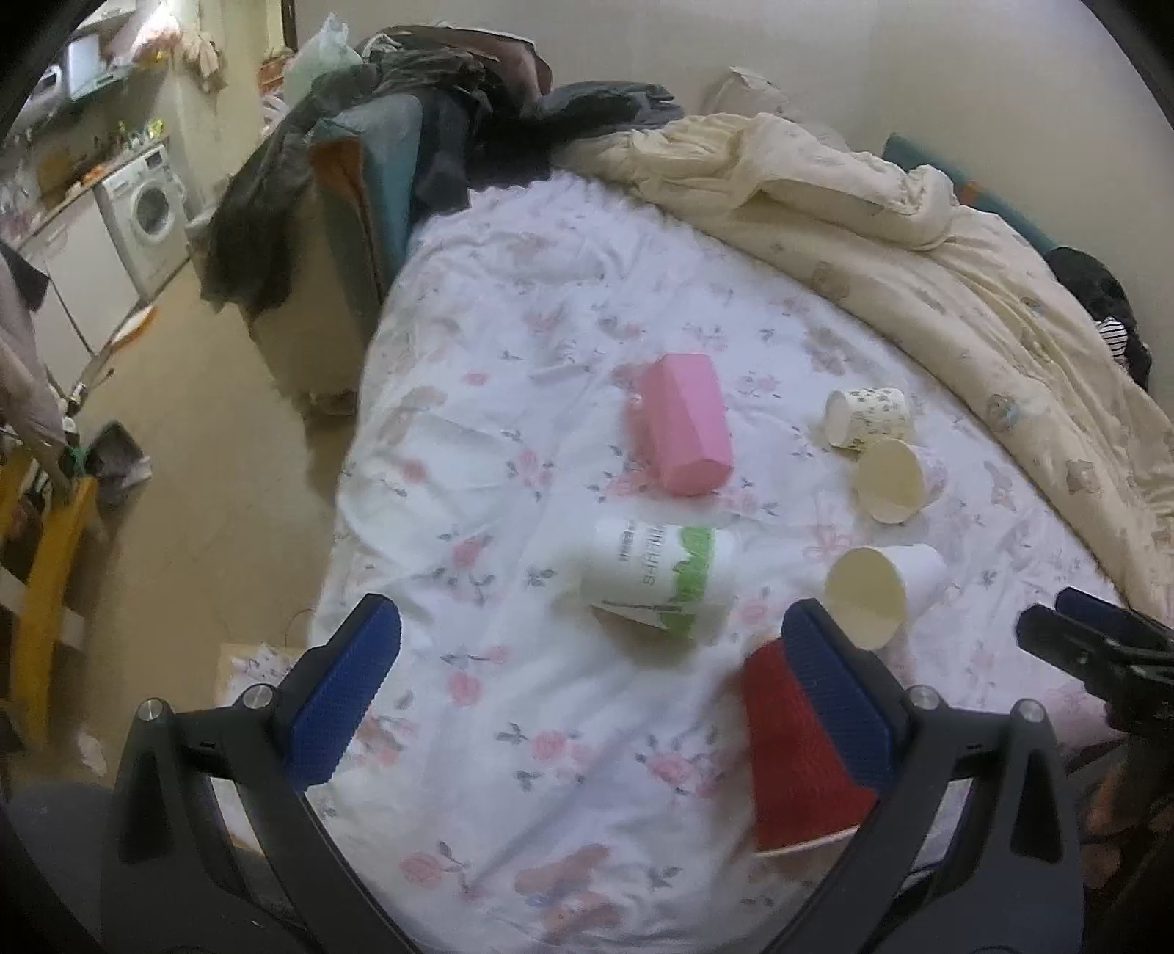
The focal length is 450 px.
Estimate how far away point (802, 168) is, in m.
0.46
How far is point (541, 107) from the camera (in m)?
0.76
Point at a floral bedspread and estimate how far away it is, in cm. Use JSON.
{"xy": [544, 776], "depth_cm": 19.5}
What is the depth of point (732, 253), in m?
0.57
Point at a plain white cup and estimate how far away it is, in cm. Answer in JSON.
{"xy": [878, 588], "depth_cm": 23.7}
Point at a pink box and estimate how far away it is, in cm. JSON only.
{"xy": [682, 402], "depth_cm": 31.5}
